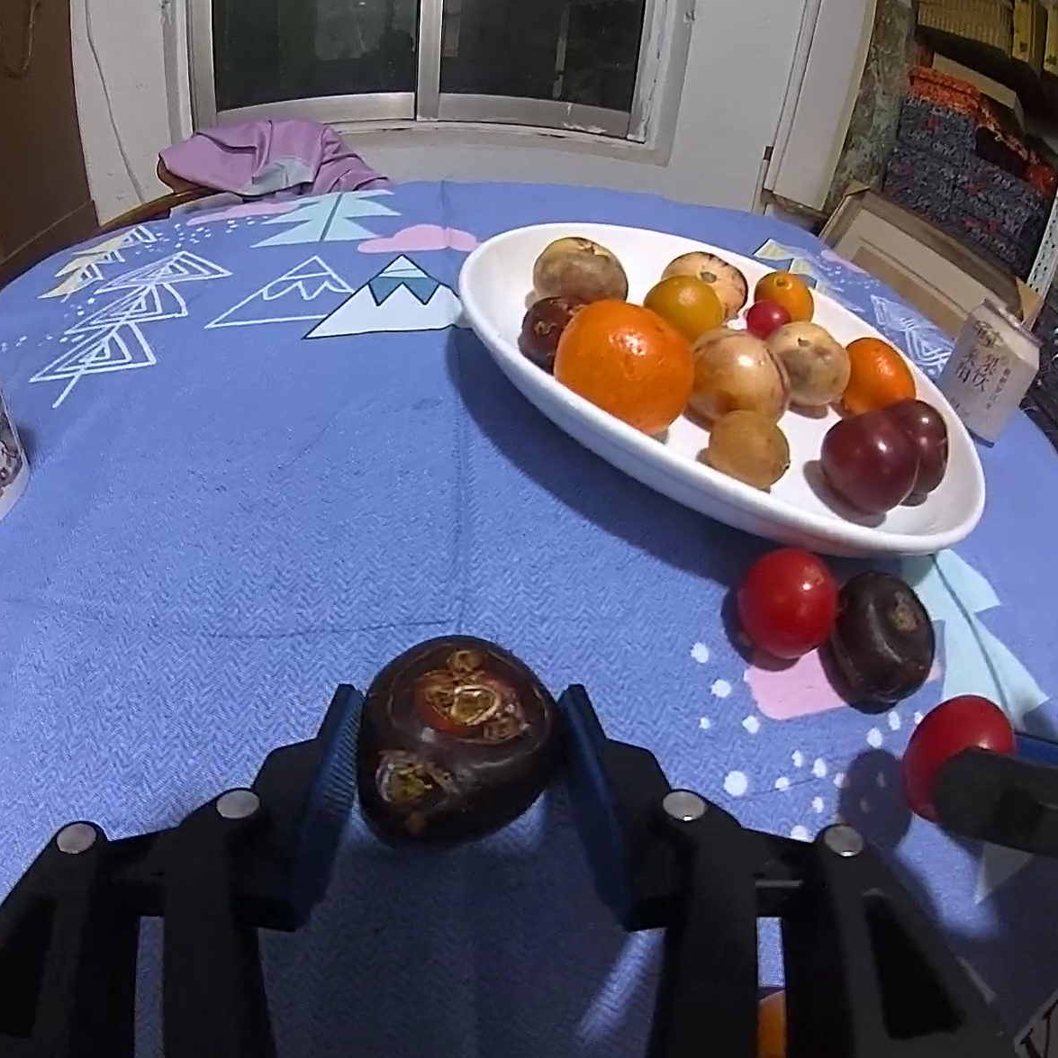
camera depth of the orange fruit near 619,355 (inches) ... 6.1
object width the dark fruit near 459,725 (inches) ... 1.5
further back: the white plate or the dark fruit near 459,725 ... white plate
